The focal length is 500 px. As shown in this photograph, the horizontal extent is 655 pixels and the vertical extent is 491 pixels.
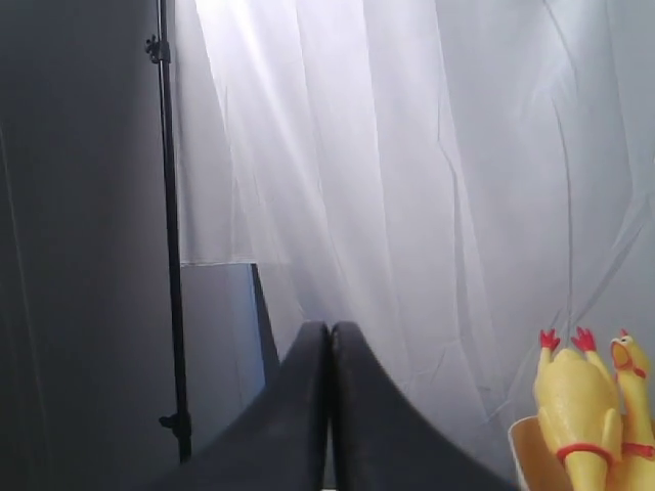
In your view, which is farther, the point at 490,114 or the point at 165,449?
the point at 165,449

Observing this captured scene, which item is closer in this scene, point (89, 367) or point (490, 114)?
point (490, 114)

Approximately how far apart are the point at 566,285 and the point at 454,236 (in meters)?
0.182

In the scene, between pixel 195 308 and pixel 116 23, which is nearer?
pixel 116 23

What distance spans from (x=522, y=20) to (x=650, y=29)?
0.543 feet

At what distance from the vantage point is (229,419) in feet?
3.910

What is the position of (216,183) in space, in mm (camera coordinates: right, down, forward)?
(-212, -76, 975)

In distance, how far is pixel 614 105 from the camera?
721mm

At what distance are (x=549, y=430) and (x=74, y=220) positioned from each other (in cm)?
104.4

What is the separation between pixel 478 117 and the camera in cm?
77.9

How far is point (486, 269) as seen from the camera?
81.1 cm

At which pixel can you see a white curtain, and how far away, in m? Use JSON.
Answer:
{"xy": [409, 154], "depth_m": 0.817}

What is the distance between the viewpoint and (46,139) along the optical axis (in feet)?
3.719

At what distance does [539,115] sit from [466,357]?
407mm

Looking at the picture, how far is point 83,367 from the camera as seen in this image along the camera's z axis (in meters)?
1.233

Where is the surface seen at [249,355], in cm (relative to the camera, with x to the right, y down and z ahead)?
(-17.4, 30.1, 114.5)

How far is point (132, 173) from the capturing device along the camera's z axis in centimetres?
109.1

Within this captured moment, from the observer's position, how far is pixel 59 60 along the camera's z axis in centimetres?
108.7
